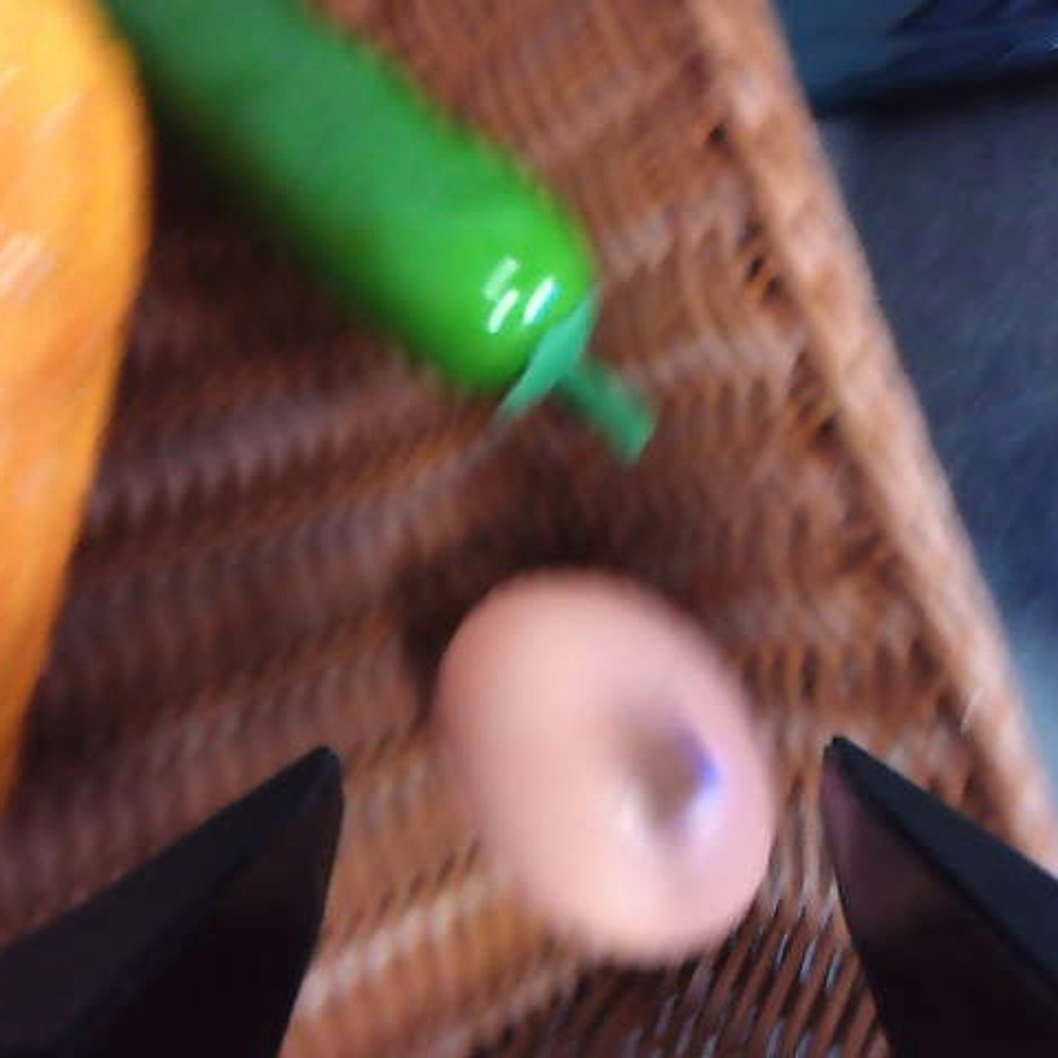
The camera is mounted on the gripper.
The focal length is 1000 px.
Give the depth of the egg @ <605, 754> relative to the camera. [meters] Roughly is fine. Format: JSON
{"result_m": 0.14}
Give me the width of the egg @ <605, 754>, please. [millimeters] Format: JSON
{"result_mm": 44}
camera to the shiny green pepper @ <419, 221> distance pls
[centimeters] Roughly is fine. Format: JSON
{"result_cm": 14}
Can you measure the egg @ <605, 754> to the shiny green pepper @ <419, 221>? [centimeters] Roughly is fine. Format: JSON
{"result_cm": 8}
